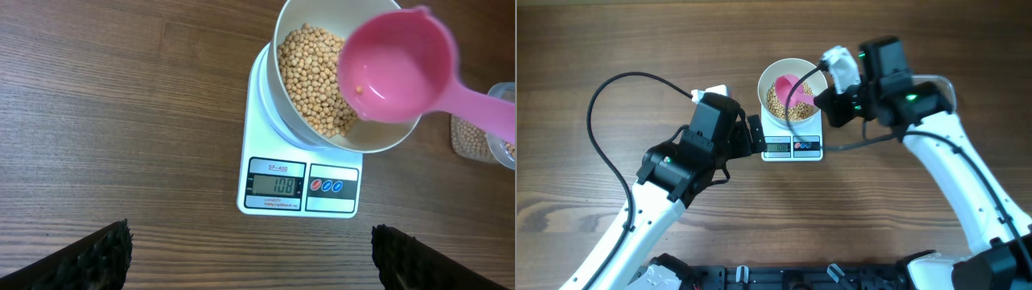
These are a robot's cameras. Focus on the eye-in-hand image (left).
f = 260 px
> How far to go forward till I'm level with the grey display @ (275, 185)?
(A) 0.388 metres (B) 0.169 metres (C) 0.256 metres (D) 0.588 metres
B
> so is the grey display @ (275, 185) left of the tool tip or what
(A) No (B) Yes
A
